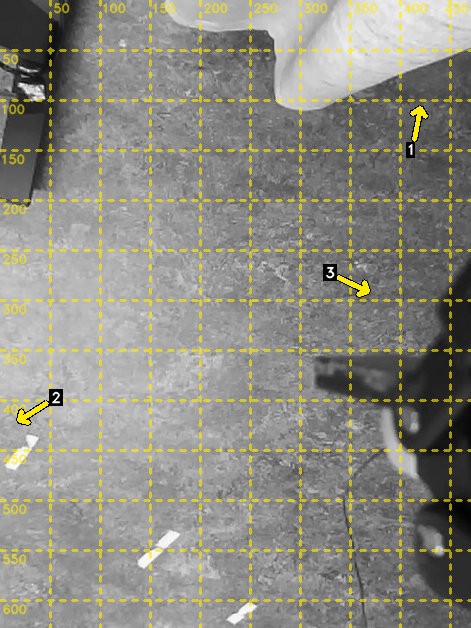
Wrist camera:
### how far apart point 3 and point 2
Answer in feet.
2.6

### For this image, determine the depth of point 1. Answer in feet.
4.6

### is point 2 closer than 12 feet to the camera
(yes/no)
yes

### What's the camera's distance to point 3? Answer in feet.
4.9

